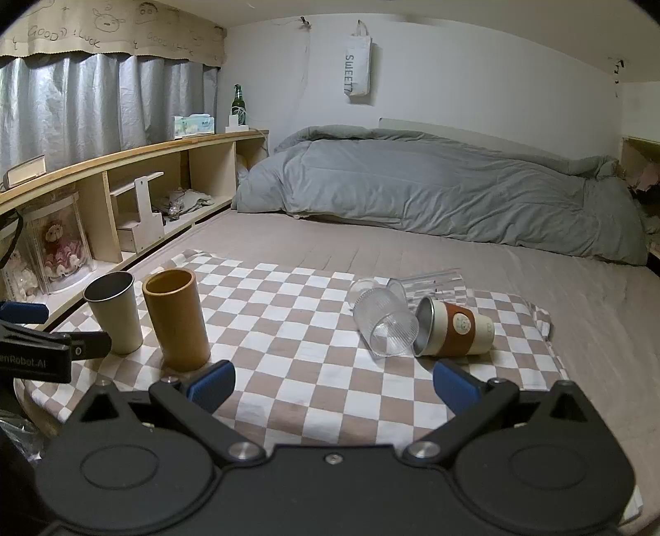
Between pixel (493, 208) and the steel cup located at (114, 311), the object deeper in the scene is pixel (493, 208).
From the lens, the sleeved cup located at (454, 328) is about 14.8 in away.
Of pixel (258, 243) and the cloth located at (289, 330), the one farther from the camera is pixel (258, 243).
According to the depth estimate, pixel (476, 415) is 2.6 in from the camera.
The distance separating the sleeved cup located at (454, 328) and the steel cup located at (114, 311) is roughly 17.9 in.
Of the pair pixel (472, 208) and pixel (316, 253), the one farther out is pixel (472, 208).
